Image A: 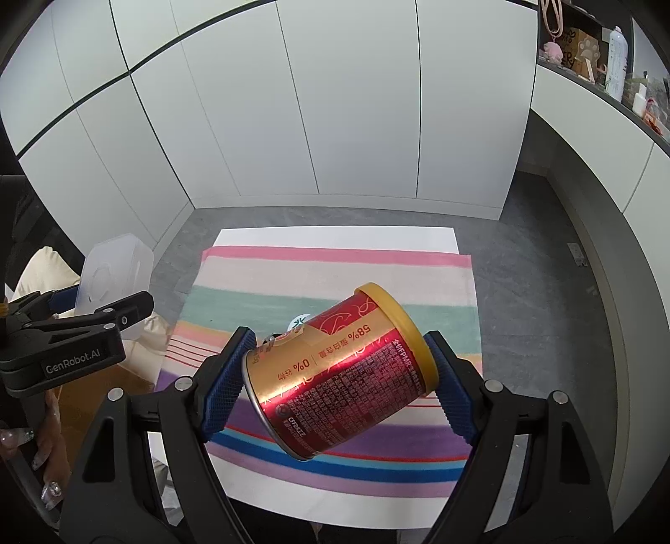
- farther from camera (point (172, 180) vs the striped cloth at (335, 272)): point (172, 180)
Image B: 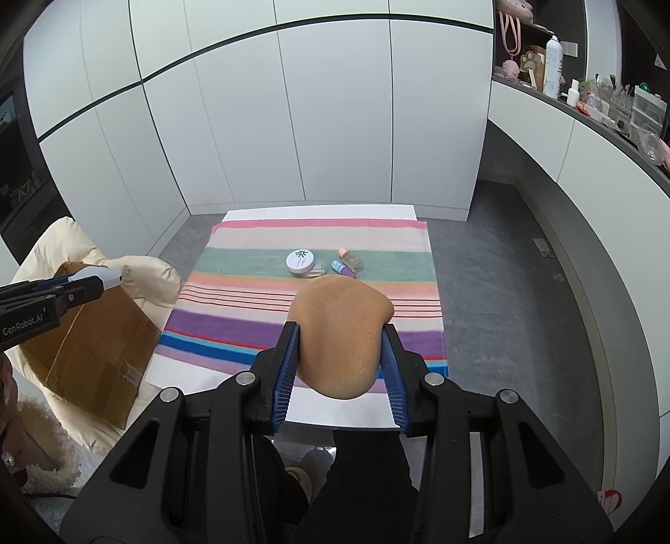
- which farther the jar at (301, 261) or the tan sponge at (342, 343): jar
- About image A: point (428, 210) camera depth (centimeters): 117
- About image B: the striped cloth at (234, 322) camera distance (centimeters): 46
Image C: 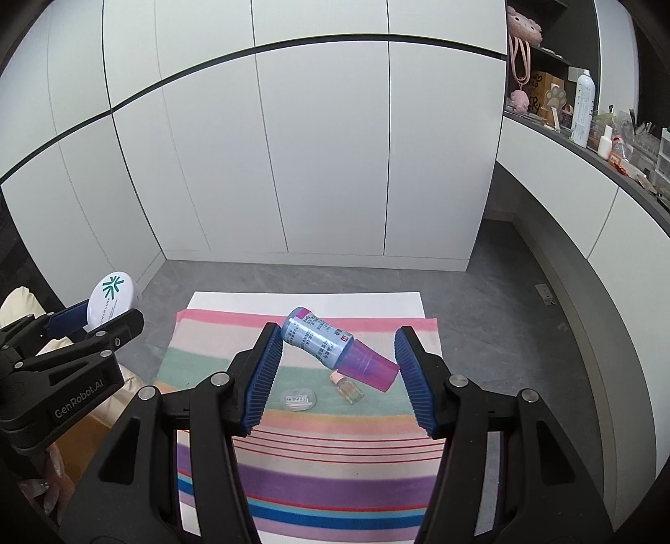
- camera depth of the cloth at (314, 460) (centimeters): 30
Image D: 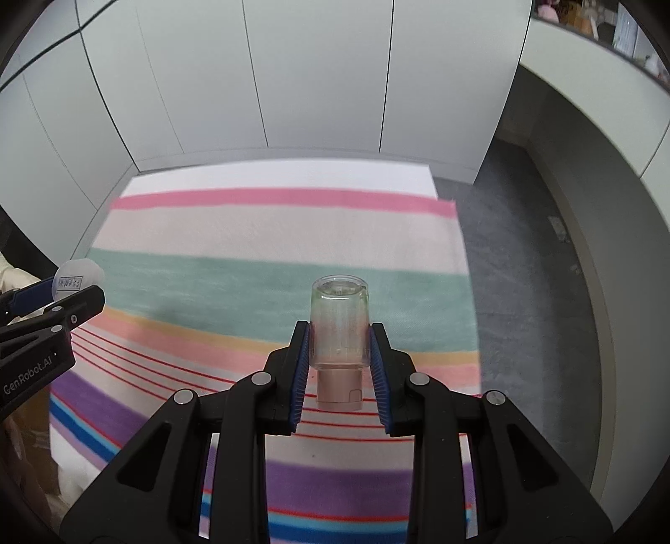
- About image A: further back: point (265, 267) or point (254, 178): point (254, 178)
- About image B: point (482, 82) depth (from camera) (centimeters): 76
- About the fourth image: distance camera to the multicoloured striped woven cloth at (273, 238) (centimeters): 26
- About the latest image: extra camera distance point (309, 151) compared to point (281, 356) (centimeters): 91
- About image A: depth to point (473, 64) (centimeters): 59
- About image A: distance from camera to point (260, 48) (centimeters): 68
